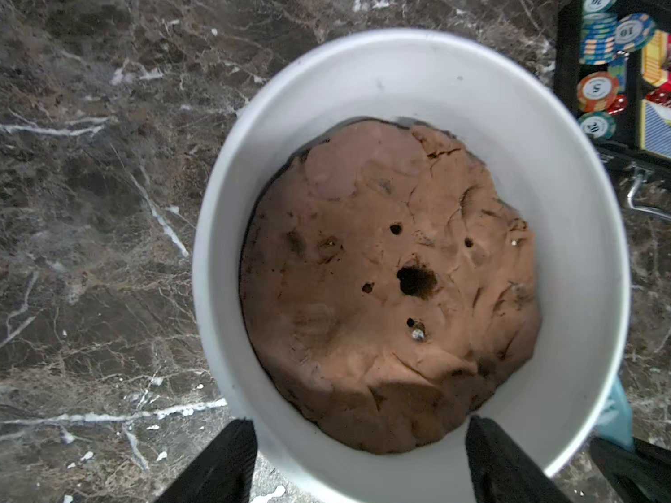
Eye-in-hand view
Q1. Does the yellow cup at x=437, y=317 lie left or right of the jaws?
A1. There isn't a yellow cup in this view.

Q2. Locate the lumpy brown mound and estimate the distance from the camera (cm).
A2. x=385, y=279, 16.5 cm

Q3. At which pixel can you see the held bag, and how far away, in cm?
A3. I can't spot any held bag.

